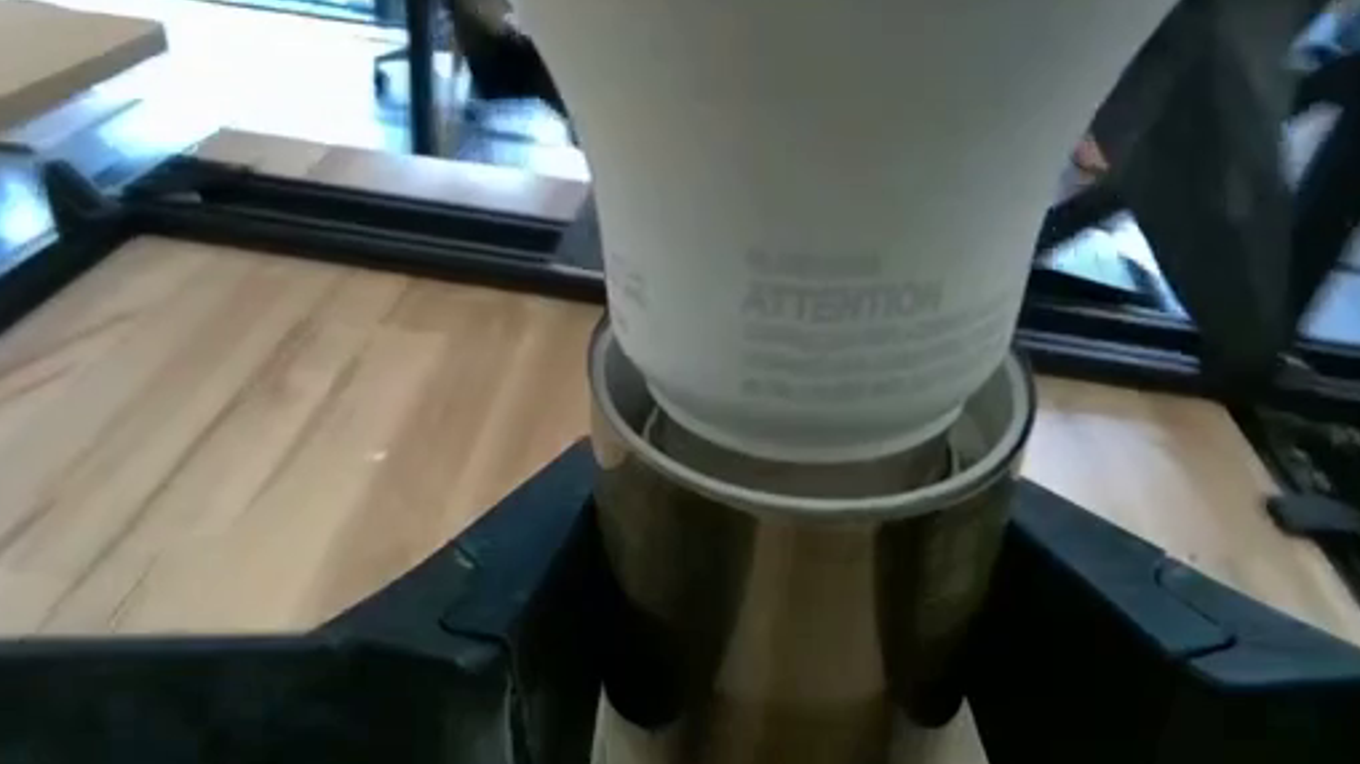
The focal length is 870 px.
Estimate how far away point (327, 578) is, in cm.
37.7
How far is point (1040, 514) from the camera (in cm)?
8.2
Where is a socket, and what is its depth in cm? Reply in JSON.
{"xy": [802, 564], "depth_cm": 6.9}
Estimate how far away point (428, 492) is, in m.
0.427
